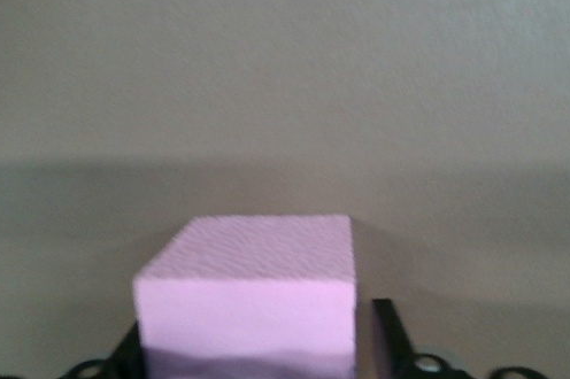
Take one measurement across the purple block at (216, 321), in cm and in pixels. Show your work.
Actual span ≈ 5.9 cm
Endpoints: (139, 321), (353, 321)
Apparent span = 353 - 139 = 214 px
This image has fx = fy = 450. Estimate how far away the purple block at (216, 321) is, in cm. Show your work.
Depth = focal length * actual span / apparent span = 450 * 5.9 / 214 = 12.4 cm
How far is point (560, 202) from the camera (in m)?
0.167
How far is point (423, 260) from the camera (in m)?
0.173
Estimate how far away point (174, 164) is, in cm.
17.3
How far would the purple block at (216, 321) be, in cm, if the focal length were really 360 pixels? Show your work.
Depth = focal length * actual span / apparent span = 360 * 5.9 / 214 = 9.9 cm
